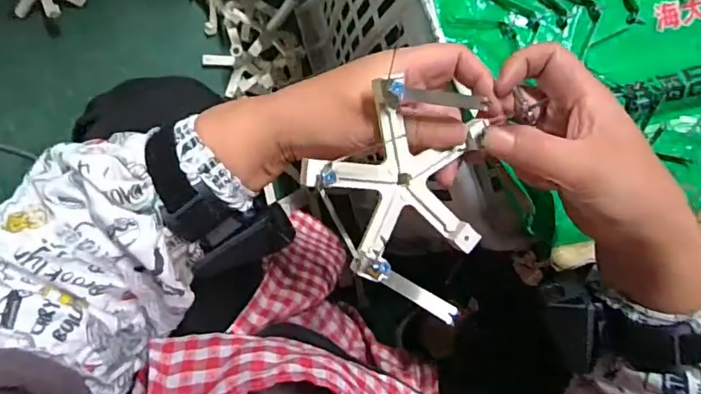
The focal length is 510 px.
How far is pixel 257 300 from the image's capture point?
0.470 m

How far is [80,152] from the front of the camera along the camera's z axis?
29.2 cm

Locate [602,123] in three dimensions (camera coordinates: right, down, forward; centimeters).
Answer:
(13.5, -3.9, 27.3)

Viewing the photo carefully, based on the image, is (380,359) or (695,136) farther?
(380,359)

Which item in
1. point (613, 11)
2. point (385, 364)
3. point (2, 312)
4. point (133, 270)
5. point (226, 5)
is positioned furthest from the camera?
point (226, 5)

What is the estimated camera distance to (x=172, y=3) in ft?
2.493

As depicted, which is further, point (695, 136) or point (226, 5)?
point (226, 5)

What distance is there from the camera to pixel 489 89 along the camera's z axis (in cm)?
29.1

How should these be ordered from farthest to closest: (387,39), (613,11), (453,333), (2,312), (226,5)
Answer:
(226,5)
(453,333)
(387,39)
(613,11)
(2,312)

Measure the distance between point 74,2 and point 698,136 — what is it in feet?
2.619

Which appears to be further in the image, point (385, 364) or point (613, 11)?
point (385, 364)

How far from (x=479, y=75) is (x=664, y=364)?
0.204 meters

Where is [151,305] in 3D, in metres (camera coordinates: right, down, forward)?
(-0.130, 0.071, 0.333)

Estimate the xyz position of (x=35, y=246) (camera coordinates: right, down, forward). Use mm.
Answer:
(-181, 29, 294)

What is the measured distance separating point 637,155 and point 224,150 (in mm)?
230

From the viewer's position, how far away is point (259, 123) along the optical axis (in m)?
0.301

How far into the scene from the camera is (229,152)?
30.4cm

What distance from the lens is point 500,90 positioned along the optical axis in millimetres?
292

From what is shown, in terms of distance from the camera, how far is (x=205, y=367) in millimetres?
301

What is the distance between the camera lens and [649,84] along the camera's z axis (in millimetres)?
414

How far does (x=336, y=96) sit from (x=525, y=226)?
0.674ft

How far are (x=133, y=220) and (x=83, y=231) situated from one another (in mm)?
32

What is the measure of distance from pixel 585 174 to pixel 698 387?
154 millimetres
